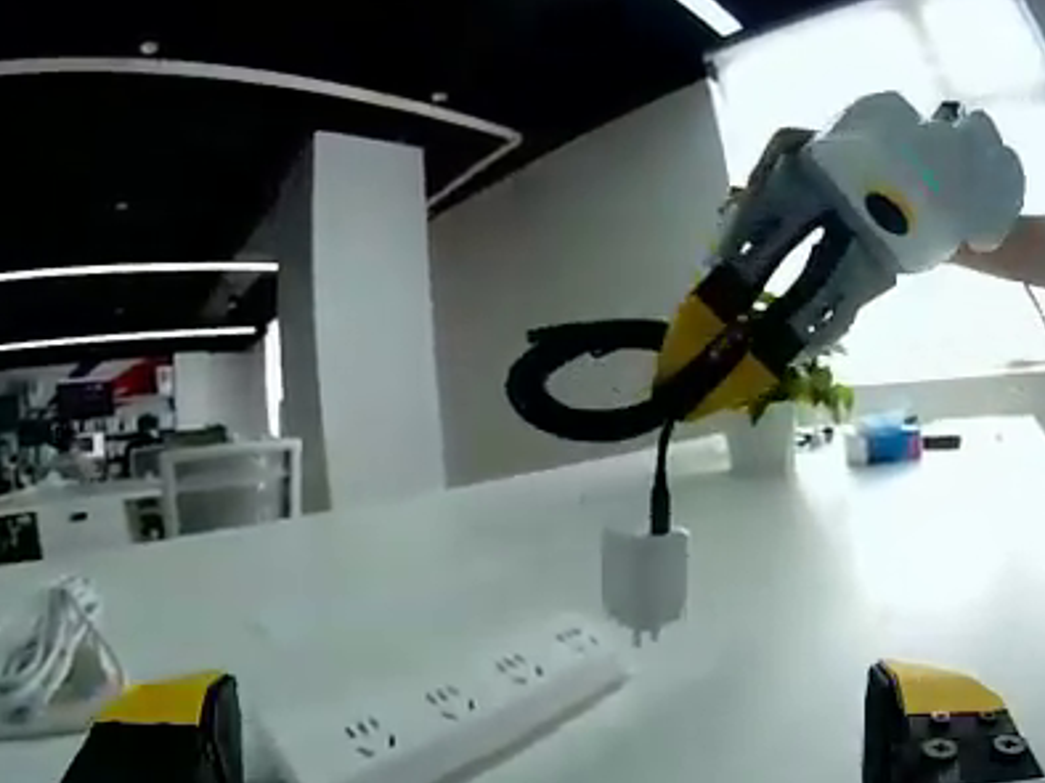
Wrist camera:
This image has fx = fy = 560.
Prompt: How far from the camera would you say the white power strip is, in centimeters? Round it. Tell me briefly.
Response: Estimated at 20 centimeters.

Prompt: Depth to the white charger block at (648, 566), please. (Unit: centimeters) Round it. Answer in a sentence.
Response: It's roughly 25 centimeters from the lens.

Prompt: Could you tell me the width of the white charger block at (648, 566), in centimeters? Round it. Tell me briefly.
Response: About 4 centimeters, judging by the image.

Prompt: Not the pixel distance, the real one: how far is the white power strip at (364, 752) from the white charger block at (648, 566), in centimeters? Round it. Tell me briefly.
Response: Best guess: 15 centimeters.

